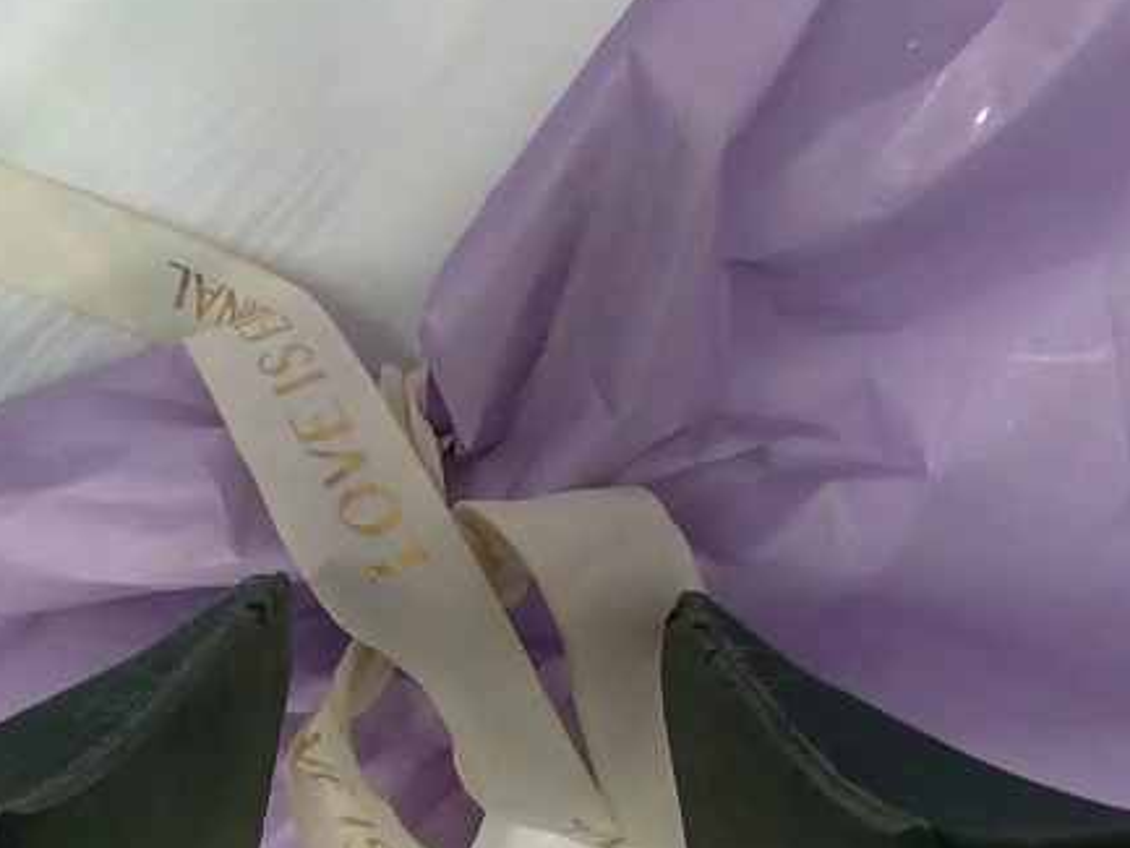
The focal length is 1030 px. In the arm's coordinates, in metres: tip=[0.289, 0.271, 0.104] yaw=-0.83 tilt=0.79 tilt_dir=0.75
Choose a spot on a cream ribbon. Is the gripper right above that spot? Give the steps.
Cream ribbon: pixel (413, 572)
Spot straight below the gripper: (471, 597)
Error right in the image ≈ -0.009 m
Error up in the image ≈ 0.004 m
Image right, in the arm's axes = (cos(yaw), sin(yaw)) = (cos(-0.83), sin(-0.83)) = (0.675, -0.738)
Image up, in the arm's axes = (-sin(yaw), cos(yaw)) = (0.738, 0.675)
Move = error right · image right + error up · image up = -0.009 · (0.675, -0.738) + 0.004 · (0.738, 0.675) = (-0.003, 0.009) m
Target = tip + move = (0.289, 0.271) + (-0.003, 0.009) = (0.286, 0.280) m
Distance to move = √((-0.003)² + 0.009²) = 0.009 m
Lined up (within 0.02 m)? 0.009 < 0.02, so yes
